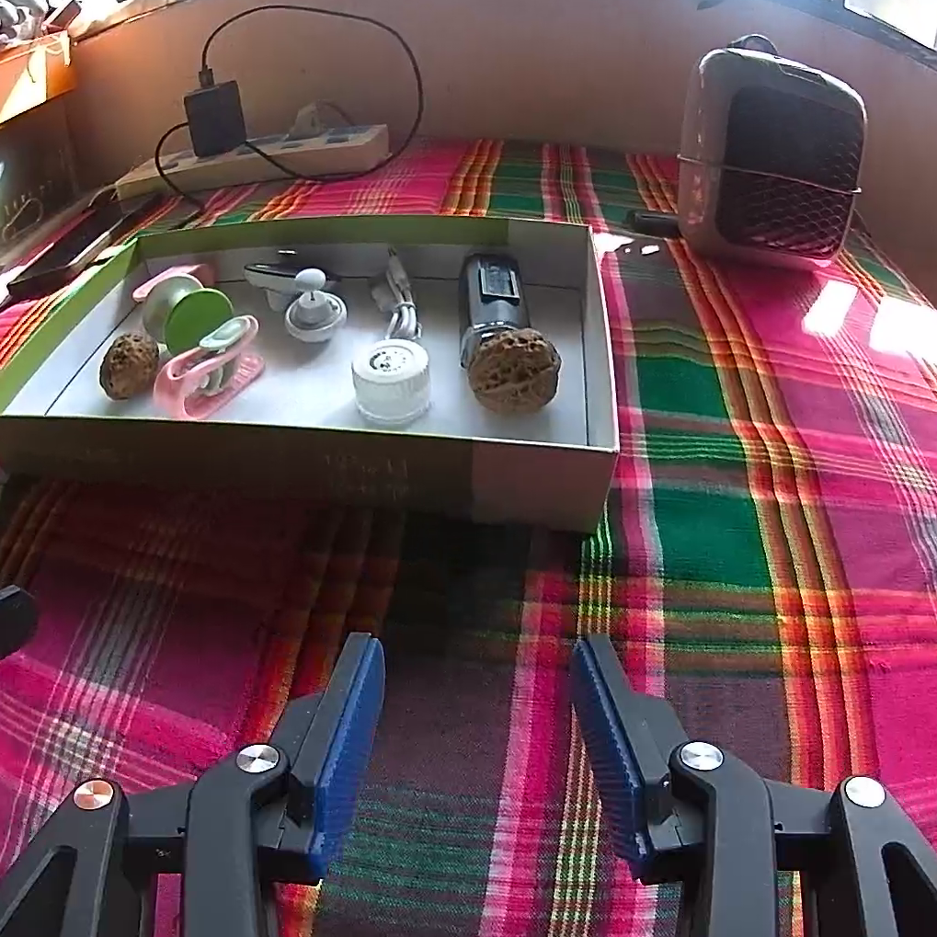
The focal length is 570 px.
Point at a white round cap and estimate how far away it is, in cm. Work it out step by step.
Pixel: (392, 373)
Endpoints: (353, 384), (429, 380)
Span in pixels = √((429 − 353)² + (384 − 380)²) = 76 px
Real span ≈ 2.6 cm
Depth = focal length × real span ÷ span in pixels = 570 × 2.6 ÷ 76 = 19.5 cm
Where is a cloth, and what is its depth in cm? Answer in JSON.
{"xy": [836, 552], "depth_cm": 16.2}
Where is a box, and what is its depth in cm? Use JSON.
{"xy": [294, 436], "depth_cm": 14.6}
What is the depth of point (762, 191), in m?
0.247
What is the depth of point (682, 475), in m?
0.181
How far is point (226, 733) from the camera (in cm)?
12.8
